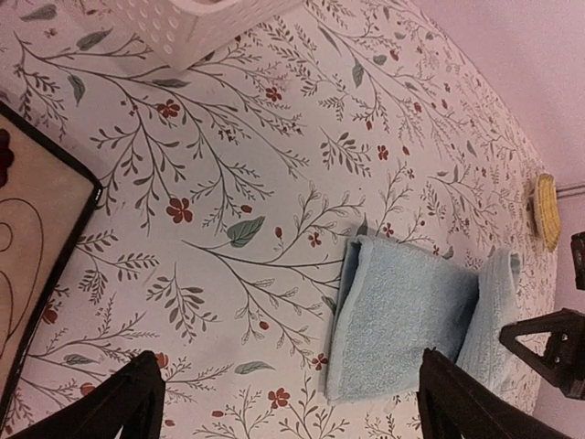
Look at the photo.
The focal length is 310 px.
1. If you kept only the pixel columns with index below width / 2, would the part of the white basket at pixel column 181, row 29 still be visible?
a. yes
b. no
a. yes
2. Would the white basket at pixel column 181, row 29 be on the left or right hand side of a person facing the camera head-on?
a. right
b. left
a. right
